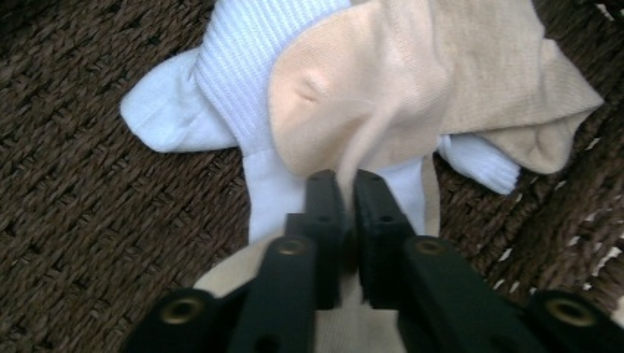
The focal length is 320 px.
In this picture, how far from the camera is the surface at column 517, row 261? 15.3 centimeters
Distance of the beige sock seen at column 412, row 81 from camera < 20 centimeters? yep
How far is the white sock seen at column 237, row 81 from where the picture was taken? 12.7 centimeters
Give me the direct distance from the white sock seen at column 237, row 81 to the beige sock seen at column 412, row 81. 6.7 centimeters
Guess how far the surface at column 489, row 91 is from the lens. 14.8 centimeters
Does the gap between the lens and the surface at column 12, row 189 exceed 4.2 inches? yep
